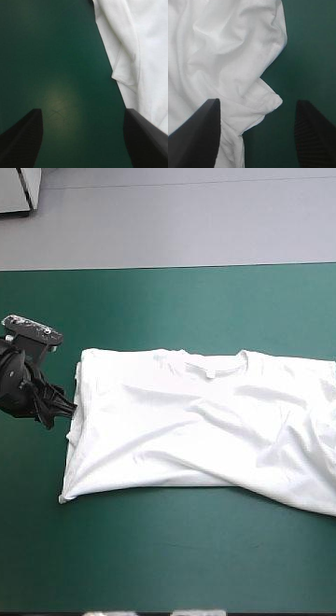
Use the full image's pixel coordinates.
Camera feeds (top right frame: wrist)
Does reaching the rumpled T-shirt at [172, 19] mean moving the hand left or right?
=> left
Forward distance along the gripper's pointing direction, fingertips to the rumpled T-shirt at [172, 19]?
=> 0.189 m
What is the vertical displacement of the rumpled T-shirt at [172, 19] from the gripper axis in the gripper frame?
=> up: 0.005 m
